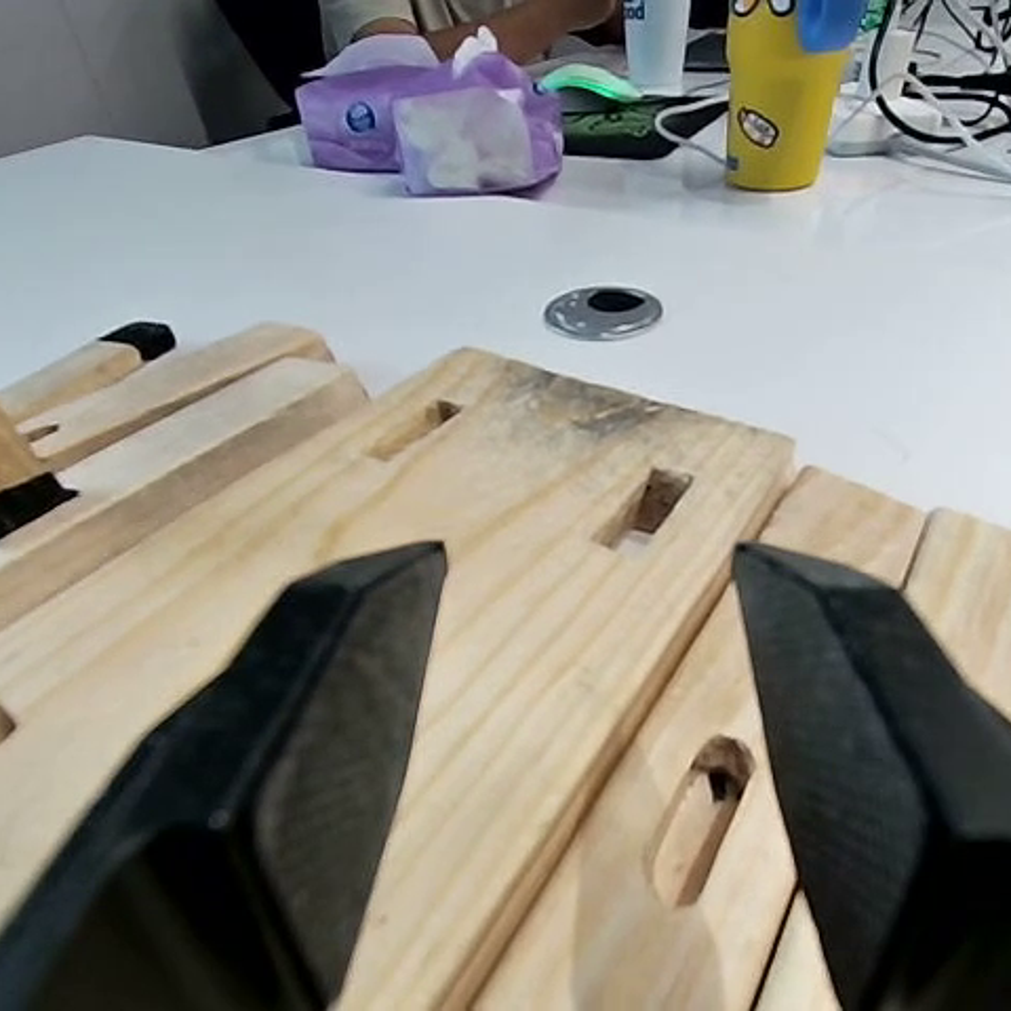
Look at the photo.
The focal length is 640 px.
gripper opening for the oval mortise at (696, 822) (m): 0.011
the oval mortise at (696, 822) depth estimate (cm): 12.0
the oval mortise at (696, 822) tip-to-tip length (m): 0.032
